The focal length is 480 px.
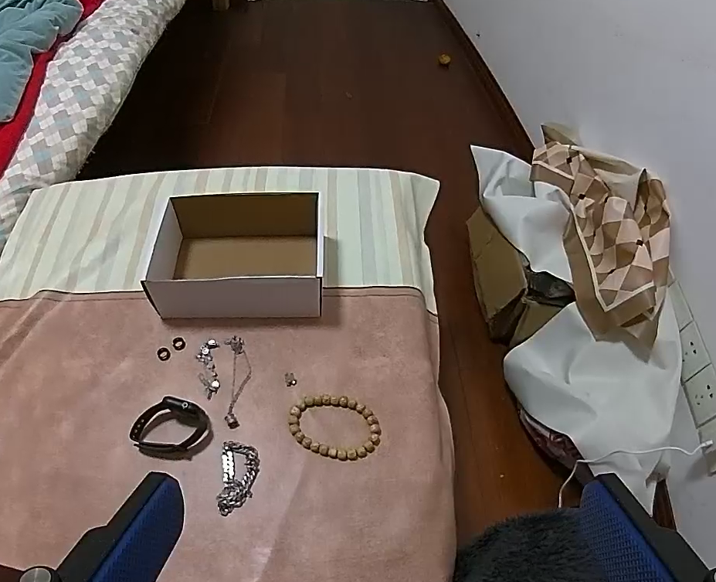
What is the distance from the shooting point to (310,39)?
1.846 meters

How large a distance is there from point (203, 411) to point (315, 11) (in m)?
2.205

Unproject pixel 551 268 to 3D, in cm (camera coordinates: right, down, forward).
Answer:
(38.0, -5.0, 88.6)

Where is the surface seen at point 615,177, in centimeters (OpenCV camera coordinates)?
(53.4, -25.1, 87.9)

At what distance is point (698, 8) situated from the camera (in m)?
0.575

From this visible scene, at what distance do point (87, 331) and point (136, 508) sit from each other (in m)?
0.472

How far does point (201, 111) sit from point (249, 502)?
1.422 m

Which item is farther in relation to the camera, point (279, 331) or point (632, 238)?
point (632, 238)

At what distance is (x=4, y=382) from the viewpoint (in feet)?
1.417

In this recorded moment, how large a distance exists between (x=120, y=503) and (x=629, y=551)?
1.431 ft

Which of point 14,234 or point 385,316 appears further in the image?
point 14,234

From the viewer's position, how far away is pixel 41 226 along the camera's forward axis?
569mm

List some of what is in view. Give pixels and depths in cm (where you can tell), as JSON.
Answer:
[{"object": "small earring", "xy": [290, 378], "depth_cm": 45.9}, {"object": "wooden bead bracelet", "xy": [335, 427]}, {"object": "pink table cloth", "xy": [61, 403], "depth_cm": 42.7}, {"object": "power strip", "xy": [706, 388], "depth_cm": 66.1}, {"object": "black watch band", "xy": [171, 428]}, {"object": "patterned scarf", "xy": [609, 233], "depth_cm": 80.7}]

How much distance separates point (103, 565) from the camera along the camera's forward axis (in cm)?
6.8

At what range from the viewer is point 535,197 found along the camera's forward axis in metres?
0.967

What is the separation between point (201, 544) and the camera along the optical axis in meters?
0.362

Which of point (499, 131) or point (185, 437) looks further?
point (499, 131)

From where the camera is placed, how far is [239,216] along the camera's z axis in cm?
54.0
